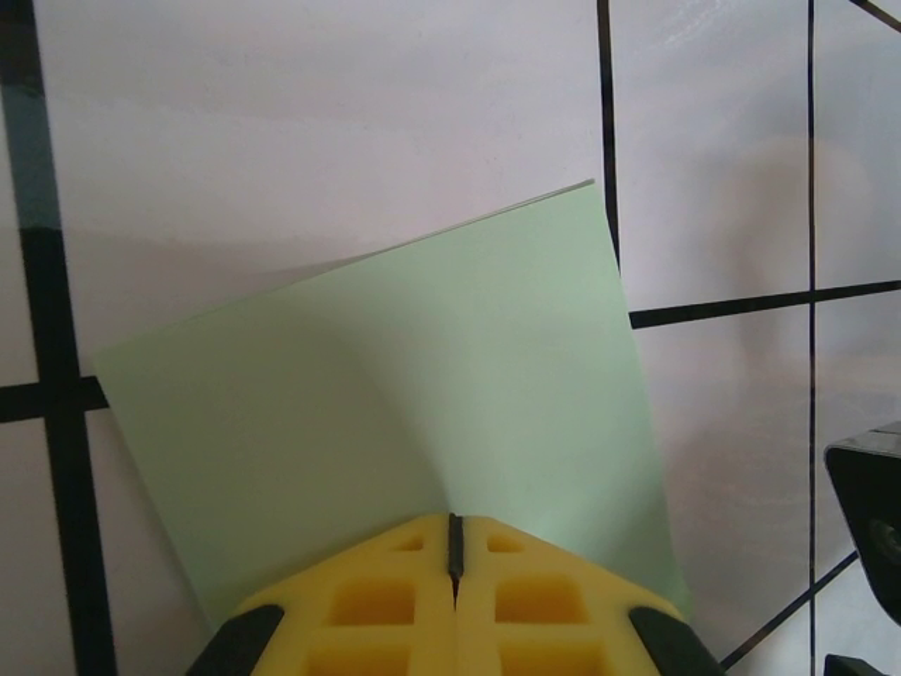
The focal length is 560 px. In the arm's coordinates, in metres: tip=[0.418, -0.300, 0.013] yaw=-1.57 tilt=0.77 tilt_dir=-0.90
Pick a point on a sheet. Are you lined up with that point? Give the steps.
Sheet: at (410, 382)
Going straight down, the gripper lands at: (445, 538)
Gap right in the image ≈ -0.008 m
Gap up in the image ≈ 0.027 m
Image right, in the arm's axes = (cos(yaw), sin(yaw)) = (cos(-1.57), sin(-1.57)) = (0.001, -1.000)
Image up, in the arm's axes = (-sin(yaw), cos(yaw)) = (1.000, 0.001)
Move = gap right × image right + gap up × image up = -0.008 × (0.001, -1.000) + 0.027 × (1.000, 0.001) = (0.027, 0.008) m
Target = tip + move = (0.418, -0.300) + (0.027, 0.008) = (0.445, -0.292) m
Length of the move = √(0.027² + 0.008²) = 0.028 m
Lined up (within 0.02 m)? 0.028 ≥ 0.02, so no
